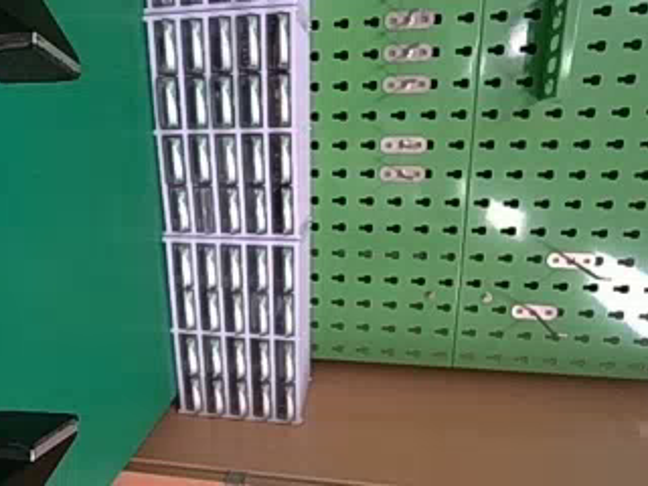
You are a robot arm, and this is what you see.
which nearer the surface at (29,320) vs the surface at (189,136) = surface at (29,320)
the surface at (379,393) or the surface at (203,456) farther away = surface at (379,393)
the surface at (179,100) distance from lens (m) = 0.63
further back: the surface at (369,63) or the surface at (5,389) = surface at (369,63)
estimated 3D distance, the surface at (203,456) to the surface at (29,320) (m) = 0.39
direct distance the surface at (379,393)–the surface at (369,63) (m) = 0.60
